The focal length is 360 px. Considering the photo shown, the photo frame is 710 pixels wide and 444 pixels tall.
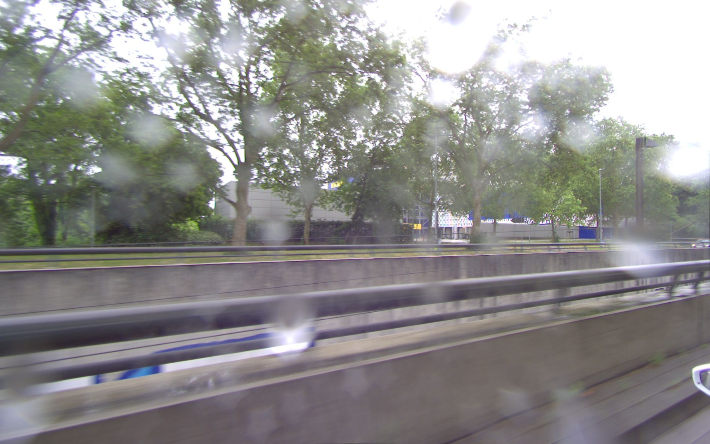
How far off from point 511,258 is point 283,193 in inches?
1588

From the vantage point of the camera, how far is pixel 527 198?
55329 millimetres

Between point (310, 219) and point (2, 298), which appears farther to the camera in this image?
point (310, 219)

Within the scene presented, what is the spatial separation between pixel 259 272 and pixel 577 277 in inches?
600

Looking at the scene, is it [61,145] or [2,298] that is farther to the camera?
[61,145]

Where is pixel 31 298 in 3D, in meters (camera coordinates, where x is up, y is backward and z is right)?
(-1.41, -7.21, -6.45)

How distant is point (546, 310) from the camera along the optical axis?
16.1 meters

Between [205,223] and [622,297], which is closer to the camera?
[622,297]

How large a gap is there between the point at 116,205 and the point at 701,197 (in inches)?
3707

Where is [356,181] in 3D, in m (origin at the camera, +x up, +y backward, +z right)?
(4.95, -43.27, -0.17)

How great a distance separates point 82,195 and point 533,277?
1249 inches

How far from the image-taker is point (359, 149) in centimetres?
3849

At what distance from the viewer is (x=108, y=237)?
29905 mm

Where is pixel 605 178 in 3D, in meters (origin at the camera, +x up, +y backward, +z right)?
(7.42, -60.43, 41.11)

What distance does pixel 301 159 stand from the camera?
1308 inches

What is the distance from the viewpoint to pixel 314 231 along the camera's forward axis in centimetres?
4614

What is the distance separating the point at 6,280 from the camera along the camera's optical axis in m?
7.02

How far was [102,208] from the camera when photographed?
29.9 metres

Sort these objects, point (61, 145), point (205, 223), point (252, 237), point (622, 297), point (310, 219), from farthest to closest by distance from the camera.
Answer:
1. point (205, 223)
2. point (310, 219)
3. point (252, 237)
4. point (61, 145)
5. point (622, 297)

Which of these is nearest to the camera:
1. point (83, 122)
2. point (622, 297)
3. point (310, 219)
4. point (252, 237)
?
point (622, 297)

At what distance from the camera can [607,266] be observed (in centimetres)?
1883

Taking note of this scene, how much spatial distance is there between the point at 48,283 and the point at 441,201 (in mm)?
46544

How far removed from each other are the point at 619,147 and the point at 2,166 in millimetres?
80073
